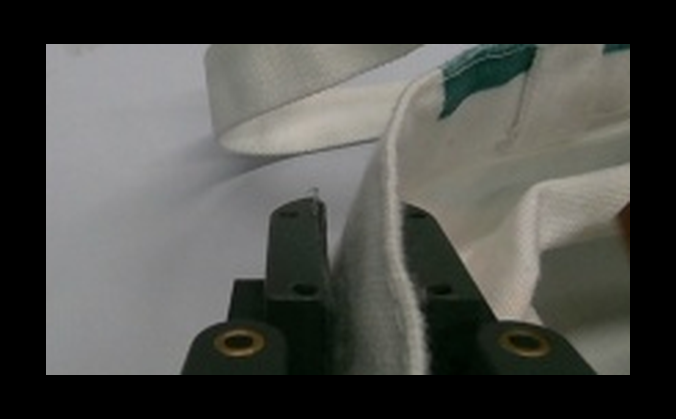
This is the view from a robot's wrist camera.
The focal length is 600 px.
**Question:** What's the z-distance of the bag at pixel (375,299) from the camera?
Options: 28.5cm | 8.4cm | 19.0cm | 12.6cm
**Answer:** 8.4cm

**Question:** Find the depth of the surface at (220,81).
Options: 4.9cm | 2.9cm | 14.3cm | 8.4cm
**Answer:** 14.3cm

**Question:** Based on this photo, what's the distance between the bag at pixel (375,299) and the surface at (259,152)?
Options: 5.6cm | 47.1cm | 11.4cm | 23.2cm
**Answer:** 11.4cm

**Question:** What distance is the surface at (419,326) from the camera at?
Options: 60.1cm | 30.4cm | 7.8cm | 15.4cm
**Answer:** 7.8cm

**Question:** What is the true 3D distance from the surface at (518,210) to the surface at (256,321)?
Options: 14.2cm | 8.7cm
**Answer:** 8.7cm

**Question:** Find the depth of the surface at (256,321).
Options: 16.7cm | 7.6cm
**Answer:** 7.6cm

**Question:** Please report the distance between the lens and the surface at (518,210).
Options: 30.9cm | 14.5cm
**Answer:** 14.5cm

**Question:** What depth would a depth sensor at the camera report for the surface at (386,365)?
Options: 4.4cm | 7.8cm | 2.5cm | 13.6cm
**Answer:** 7.8cm

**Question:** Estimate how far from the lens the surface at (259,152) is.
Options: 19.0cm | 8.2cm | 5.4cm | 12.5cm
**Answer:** 19.0cm

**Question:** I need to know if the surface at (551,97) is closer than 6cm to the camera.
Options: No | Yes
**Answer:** No

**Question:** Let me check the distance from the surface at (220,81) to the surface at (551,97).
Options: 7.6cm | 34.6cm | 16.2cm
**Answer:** 7.6cm

